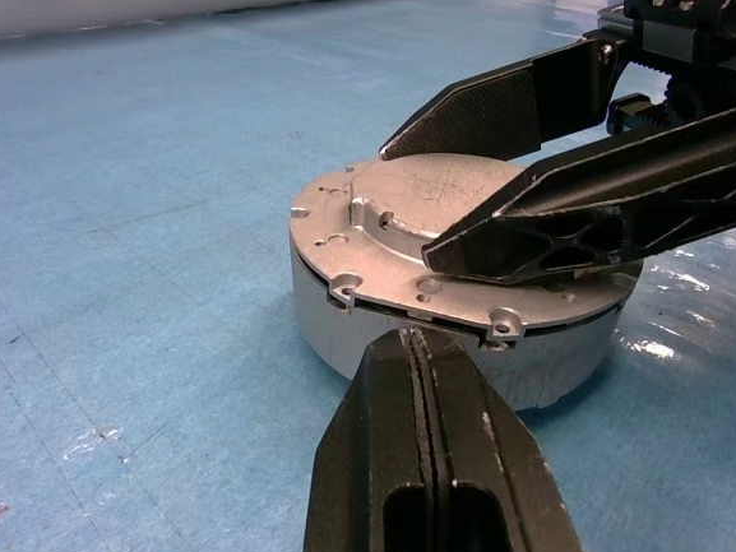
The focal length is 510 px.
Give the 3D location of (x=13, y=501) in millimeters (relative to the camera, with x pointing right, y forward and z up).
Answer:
(-77, 107, -49)

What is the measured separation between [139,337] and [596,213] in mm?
127

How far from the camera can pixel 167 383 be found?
134 mm

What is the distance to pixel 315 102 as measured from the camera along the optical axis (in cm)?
33.5

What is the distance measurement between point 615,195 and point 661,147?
1.3 cm

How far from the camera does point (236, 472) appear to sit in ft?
0.377

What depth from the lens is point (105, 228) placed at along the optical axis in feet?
0.651

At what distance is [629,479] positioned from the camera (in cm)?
11.7

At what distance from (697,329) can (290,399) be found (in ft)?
0.429

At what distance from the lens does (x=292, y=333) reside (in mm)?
155

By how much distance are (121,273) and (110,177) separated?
83 mm

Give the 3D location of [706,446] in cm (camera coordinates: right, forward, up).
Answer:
(8.5, 12.6, -4.3)

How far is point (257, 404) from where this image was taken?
0.130 meters

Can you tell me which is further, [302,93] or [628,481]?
[302,93]

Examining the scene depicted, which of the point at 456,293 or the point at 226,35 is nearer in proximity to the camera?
the point at 456,293

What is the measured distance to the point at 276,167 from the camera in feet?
0.817

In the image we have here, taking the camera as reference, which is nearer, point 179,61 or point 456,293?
point 456,293

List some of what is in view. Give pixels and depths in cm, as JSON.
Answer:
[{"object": "housing", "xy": [438, 343], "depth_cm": 8.9}]
